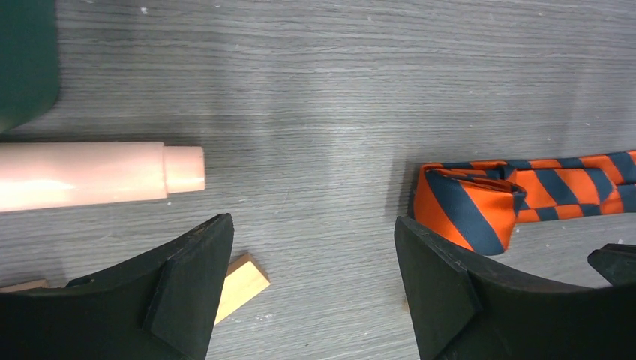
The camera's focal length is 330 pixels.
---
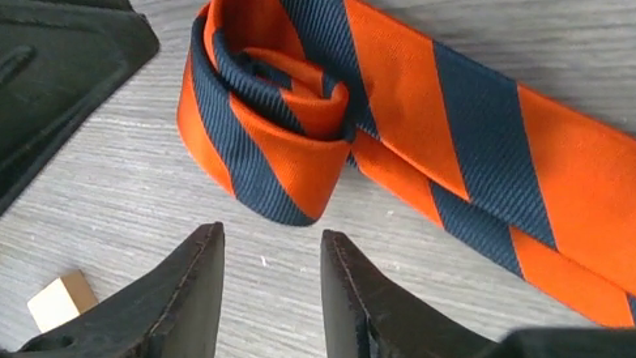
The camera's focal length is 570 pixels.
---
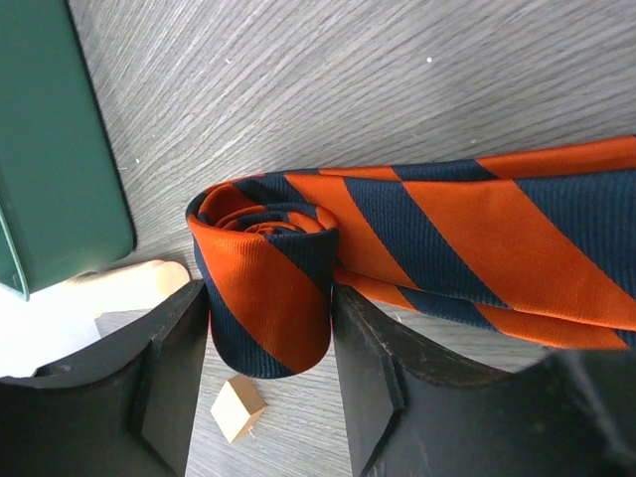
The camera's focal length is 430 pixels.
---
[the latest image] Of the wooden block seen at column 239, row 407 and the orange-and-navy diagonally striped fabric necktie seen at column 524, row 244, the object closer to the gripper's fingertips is the orange-and-navy diagonally striped fabric necktie.
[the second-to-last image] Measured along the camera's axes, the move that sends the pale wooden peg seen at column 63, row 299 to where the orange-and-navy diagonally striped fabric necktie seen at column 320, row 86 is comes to 127mm to the right, 91mm up and 138mm back.
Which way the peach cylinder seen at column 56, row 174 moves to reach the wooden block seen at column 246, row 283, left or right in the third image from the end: right.
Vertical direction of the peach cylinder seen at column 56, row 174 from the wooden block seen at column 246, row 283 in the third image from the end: up
